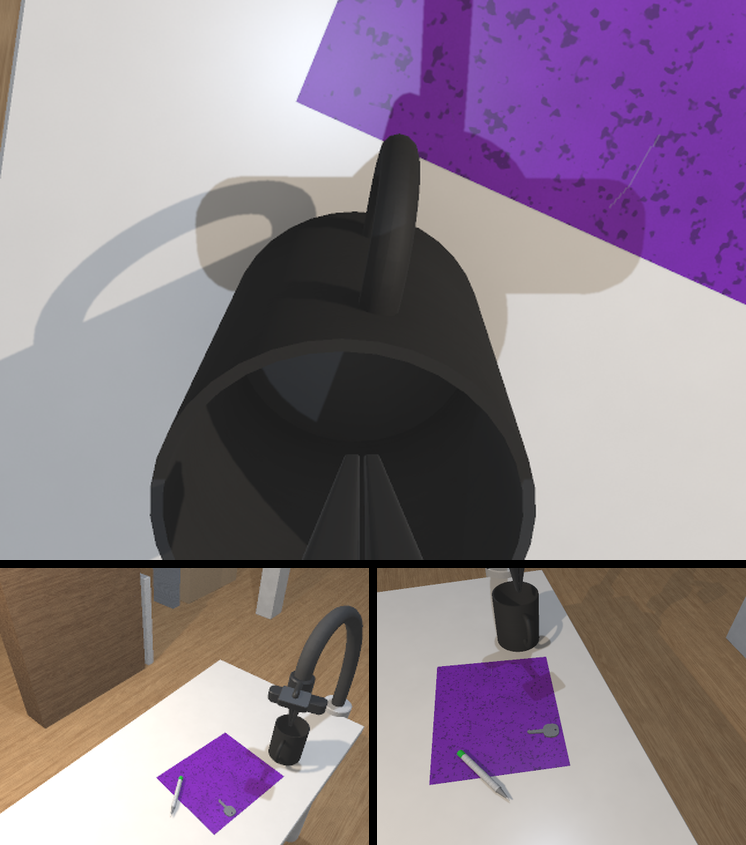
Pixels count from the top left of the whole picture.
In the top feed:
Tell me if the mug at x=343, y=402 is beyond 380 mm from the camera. No.
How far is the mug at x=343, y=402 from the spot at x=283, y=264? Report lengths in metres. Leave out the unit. 0.079
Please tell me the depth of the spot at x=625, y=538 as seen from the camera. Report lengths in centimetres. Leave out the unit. 32.6
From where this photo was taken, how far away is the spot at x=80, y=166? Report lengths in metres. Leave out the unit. 0.278
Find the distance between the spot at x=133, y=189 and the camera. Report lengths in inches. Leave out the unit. 11.0
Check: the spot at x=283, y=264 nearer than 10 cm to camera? No.
